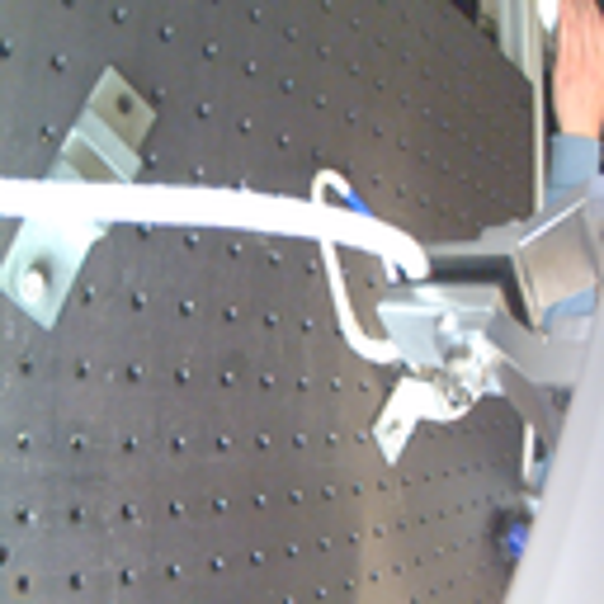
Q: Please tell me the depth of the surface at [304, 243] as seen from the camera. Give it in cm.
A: ~27.9 centimetres
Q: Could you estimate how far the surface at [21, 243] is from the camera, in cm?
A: ~18.5 centimetres
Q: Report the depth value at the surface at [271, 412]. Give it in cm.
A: ~26.6 centimetres
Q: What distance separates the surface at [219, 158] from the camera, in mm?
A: ~245 millimetres
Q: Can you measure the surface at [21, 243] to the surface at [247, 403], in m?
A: ~0.128 metres
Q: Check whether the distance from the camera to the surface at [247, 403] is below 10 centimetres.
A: No
